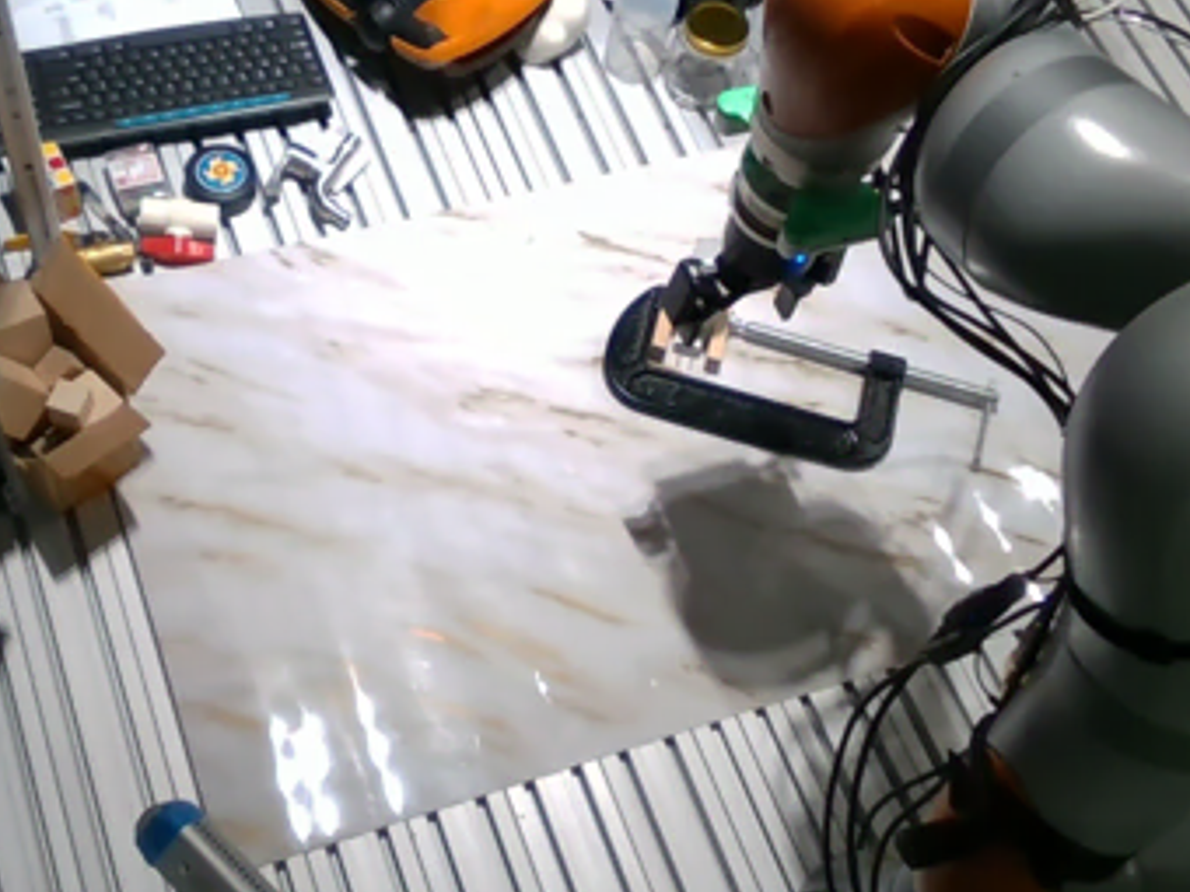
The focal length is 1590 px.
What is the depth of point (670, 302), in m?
1.273
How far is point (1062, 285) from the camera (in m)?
0.845
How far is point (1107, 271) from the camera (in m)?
0.830
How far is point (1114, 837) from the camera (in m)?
0.892
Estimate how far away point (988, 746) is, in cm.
94.9
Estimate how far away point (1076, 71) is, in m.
0.851
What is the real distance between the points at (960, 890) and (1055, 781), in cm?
9.8
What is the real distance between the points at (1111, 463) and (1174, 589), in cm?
7.4
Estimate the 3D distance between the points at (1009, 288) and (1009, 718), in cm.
25.5
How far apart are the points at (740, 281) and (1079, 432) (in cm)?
52.6
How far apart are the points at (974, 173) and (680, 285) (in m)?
0.408
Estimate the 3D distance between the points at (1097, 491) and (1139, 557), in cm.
3.8
